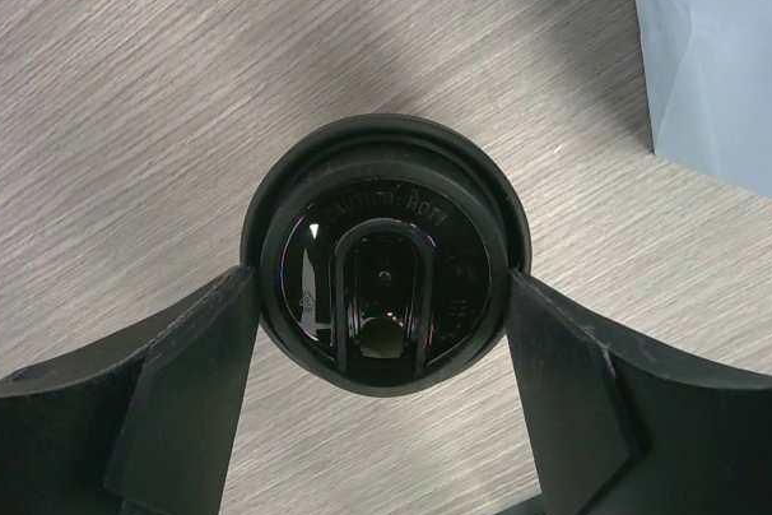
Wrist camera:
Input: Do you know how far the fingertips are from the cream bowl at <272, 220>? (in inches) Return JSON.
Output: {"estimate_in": null}
